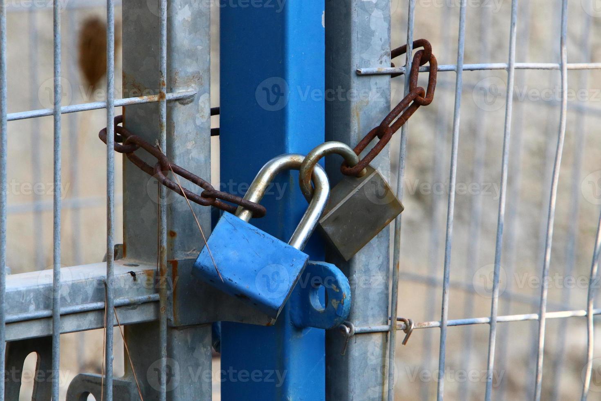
Prompt: Check whether the distance from the camera to the spot at pixel [317, 277] exceeds 30 centimetres. Reply YES or NO.
Response: YES

Prompt: So is the blue padlock located at [258, 249] further from the camera than 80 centimetres, would you say? Reply YES or NO.
Response: NO

Prompt: What's the camera depth reading for the horizontal metal bar located at [99, 105]? (Unit: cm) Just the number.
Response: 60.3

Prompt: So how far away from us is the steel shackle loop located at [314, 203] in this picture? (Unit: cm) Just the number.
Response: 64.3

Prompt: What's the range from the camera to the silver padlock located at [351, 201]? (Unit: cm) Just the number.
Response: 66.0

Prompt: Say the depth of the spot at pixel [345, 165]. (Unit: cm) Just the number.
Response: 66.1

